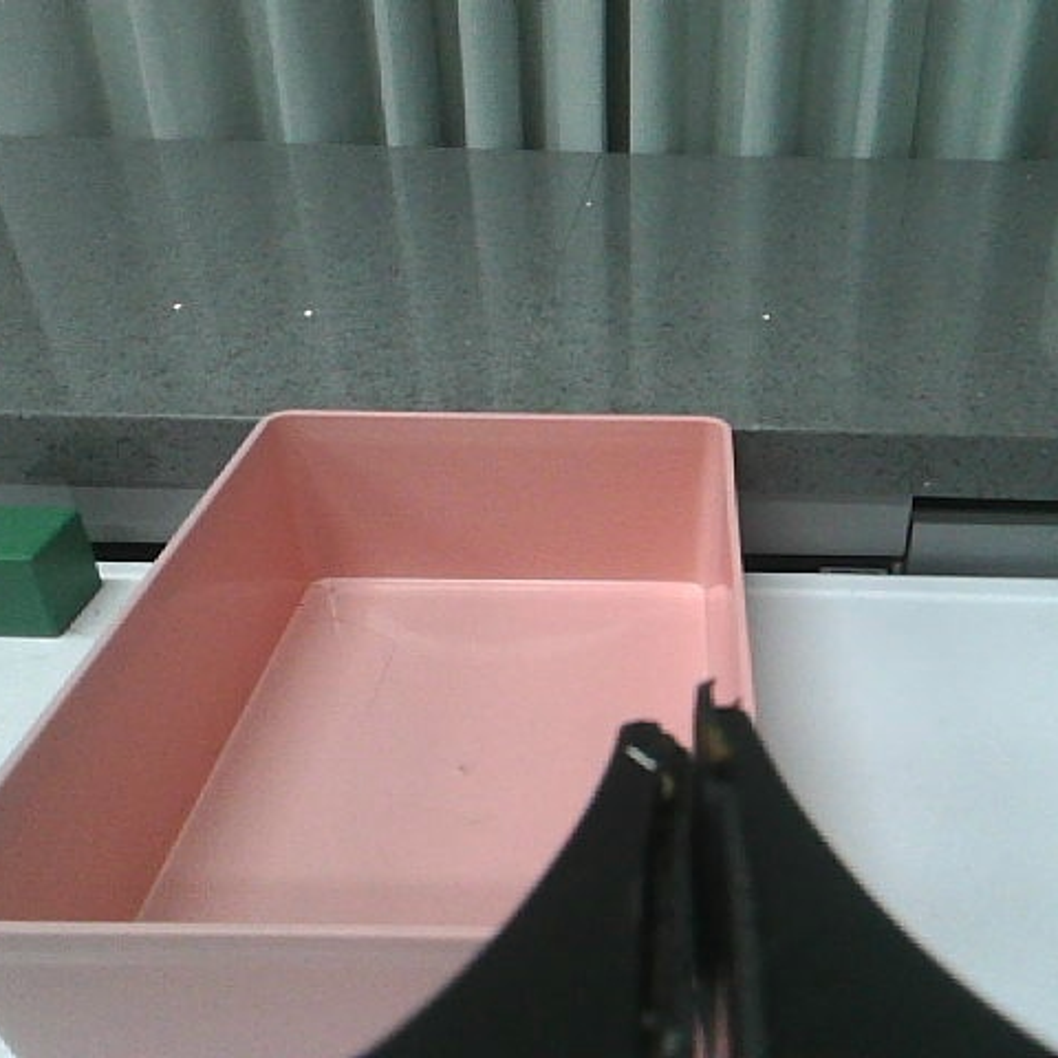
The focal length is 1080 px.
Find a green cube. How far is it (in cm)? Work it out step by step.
Location: (36, 578)
Endpoints: (35, 508), (35, 635)
Span in pixels = 635 - 508 = 127 px
Physical span ≈ 6.7 cm
Distance from the camera = focal length * physical span / span in pixels = 1080 * 6.7 / 127 = 57.0 cm
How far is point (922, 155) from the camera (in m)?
1.189
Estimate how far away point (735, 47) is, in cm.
110.3
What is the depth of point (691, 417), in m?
0.561
